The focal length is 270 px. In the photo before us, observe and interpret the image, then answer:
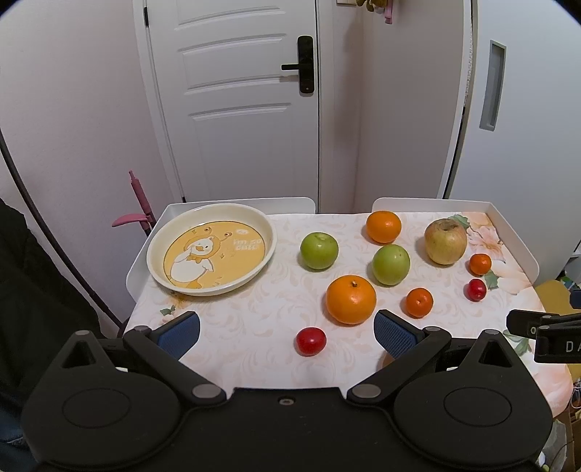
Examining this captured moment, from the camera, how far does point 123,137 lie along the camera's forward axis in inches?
35.82

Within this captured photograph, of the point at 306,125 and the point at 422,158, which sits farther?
the point at 306,125

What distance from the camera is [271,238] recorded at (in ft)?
1.30

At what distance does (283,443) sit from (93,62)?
1145 millimetres

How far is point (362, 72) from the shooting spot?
0.96 m

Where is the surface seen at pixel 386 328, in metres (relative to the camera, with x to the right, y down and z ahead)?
(0.050, 0.038, 0.125)

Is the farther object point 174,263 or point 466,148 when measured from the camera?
point 466,148

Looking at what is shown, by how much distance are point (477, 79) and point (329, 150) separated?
3.123 feet

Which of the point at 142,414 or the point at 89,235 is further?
the point at 89,235

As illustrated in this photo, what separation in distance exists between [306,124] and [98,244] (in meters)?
1.03

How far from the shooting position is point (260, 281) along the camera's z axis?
0.37 meters

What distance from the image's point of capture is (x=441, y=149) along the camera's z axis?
0.48 meters

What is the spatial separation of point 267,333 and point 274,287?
0.242ft

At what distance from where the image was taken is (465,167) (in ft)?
1.55

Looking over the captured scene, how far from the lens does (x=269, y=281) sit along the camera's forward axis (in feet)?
1.22

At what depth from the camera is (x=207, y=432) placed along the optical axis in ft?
0.15

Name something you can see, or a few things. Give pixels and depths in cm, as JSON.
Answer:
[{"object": "cream plate", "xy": [211, 217], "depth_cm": 46.4}, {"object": "green apple", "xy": [319, 250], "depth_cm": 35.8}, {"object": "yellowish apple", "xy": [445, 240], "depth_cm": 34.2}, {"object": "tabletop", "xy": [246, 326], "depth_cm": 31.8}, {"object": "white door", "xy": [232, 102], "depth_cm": 109.9}, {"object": "small red fruit", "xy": [311, 340], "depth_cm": 27.6}]

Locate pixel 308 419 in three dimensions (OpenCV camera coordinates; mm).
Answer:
(5, 37, 52)
